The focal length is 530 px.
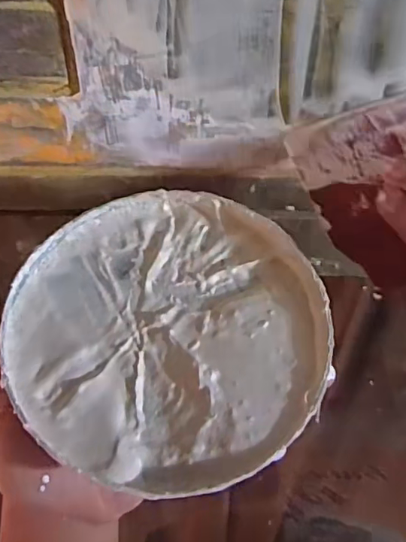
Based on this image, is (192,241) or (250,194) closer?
(192,241)

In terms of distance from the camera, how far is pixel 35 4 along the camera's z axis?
0.27m

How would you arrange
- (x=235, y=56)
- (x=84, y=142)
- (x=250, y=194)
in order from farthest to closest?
1. (x=250, y=194)
2. (x=84, y=142)
3. (x=235, y=56)

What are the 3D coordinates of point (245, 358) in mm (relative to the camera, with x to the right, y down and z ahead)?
(19, 40, 246)

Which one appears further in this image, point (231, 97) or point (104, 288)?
point (231, 97)

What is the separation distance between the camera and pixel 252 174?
0.34 meters

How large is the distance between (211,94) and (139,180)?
0.254 feet

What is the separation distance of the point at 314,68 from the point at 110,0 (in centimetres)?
11.2

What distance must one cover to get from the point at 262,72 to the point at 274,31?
0.02 m

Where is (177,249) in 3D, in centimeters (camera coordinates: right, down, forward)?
(-1.4, -1.1, 28.5)

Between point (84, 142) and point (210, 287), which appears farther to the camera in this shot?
point (84, 142)

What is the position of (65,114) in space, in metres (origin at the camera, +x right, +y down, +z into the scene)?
(-0.080, -0.091, 0.306)

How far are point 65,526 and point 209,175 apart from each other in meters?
0.21

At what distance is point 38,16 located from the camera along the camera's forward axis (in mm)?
270

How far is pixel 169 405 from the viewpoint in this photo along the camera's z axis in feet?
0.78

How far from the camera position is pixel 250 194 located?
0.35m

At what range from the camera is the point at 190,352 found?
24.6cm

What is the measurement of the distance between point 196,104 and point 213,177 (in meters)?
0.06

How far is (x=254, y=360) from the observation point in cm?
24.5

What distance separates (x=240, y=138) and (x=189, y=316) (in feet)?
0.40

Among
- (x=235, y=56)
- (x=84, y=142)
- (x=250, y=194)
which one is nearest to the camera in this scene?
(x=235, y=56)

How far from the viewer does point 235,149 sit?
1.067 feet

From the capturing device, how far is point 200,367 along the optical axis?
241 mm
